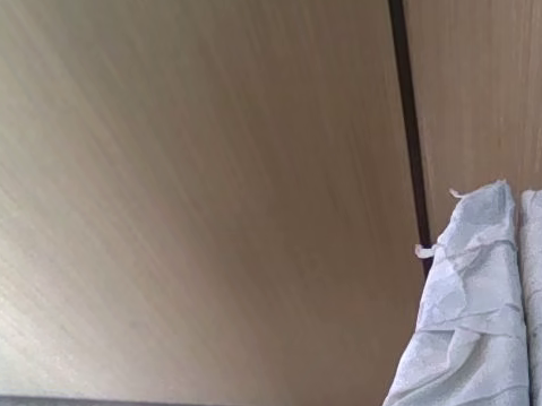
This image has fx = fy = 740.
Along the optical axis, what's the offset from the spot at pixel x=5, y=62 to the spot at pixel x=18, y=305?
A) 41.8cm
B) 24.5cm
B

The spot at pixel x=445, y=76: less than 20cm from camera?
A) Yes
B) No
B

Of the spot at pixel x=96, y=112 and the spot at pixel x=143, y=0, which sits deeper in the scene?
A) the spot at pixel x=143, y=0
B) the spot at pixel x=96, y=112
B

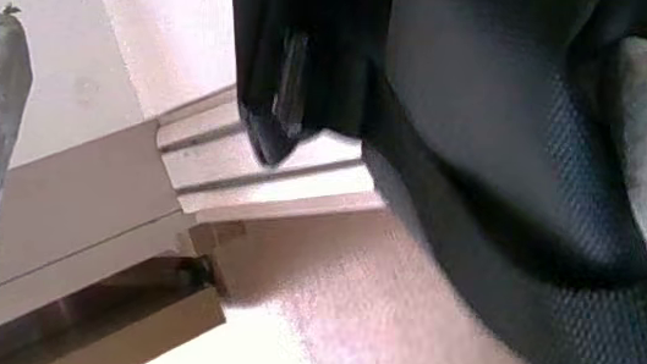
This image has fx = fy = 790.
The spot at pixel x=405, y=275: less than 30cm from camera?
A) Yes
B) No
B

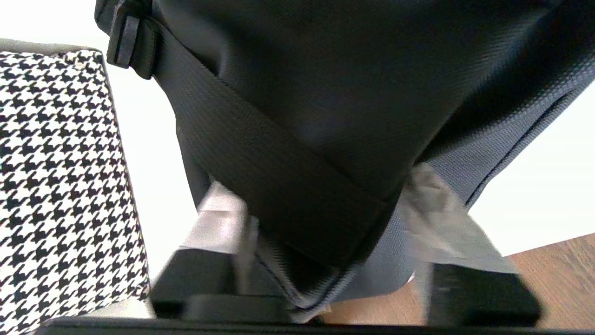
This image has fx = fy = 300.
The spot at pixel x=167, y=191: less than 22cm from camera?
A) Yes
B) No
B

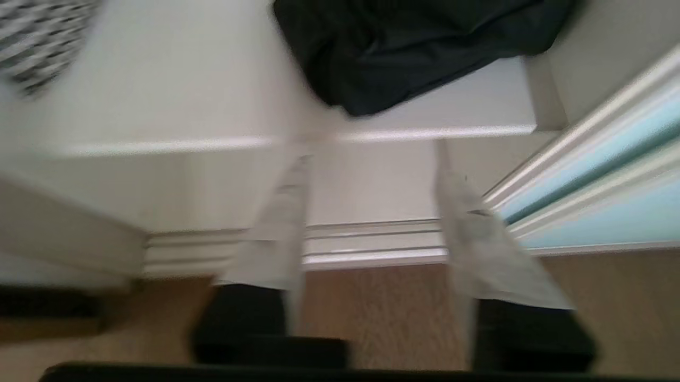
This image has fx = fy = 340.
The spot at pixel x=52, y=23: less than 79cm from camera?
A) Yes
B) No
A

